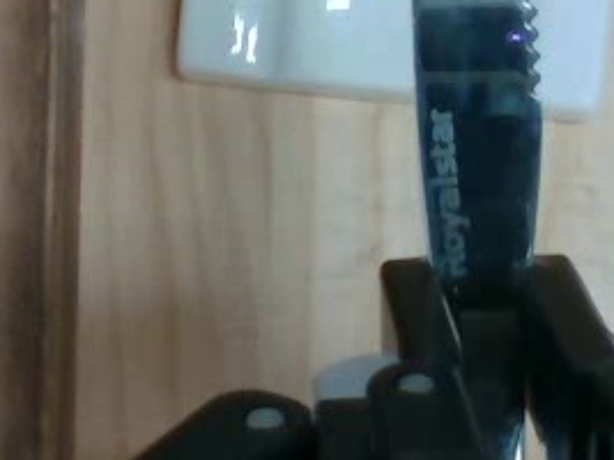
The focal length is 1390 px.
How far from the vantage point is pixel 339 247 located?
34.4 cm

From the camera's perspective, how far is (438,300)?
0.181 meters

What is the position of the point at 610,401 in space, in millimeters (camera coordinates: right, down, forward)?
(31, 18, 146)

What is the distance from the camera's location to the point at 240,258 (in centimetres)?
34.7

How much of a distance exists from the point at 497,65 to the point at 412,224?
0.538 feet

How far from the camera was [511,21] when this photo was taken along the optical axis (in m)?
0.177

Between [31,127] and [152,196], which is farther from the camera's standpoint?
[152,196]

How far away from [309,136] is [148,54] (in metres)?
0.047

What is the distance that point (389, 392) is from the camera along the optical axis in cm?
14.8

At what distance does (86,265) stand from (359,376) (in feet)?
0.648

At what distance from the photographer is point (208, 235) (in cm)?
34.8

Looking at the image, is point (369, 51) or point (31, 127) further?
point (369, 51)

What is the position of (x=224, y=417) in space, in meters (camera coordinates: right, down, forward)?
(-0.009, 0.019, 0.144)

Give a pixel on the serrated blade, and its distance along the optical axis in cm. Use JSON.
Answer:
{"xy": [472, 63], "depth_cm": 18.0}

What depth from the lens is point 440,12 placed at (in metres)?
0.178

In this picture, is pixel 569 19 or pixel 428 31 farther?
pixel 569 19

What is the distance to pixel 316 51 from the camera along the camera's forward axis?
0.332 meters

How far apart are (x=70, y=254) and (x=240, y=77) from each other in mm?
98
